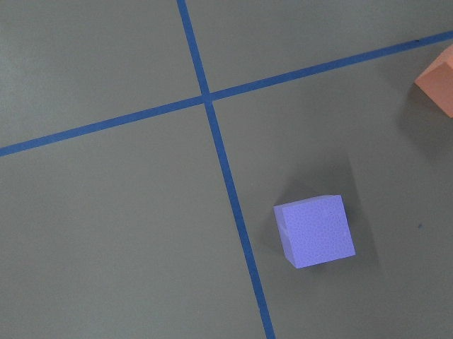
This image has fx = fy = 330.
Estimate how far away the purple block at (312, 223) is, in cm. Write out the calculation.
True size ≈ 6.4 cm
Edges: (306, 199), (322, 263)
Size in pixels = √((322 - 306)² + (263 - 199)²) = 66 px
Depth = focal length × true size / size in pixels = 330 × 6.4 / 66 = 32.0 cm
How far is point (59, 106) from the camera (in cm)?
39.6
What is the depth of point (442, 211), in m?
0.391
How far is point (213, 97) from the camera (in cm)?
39.8
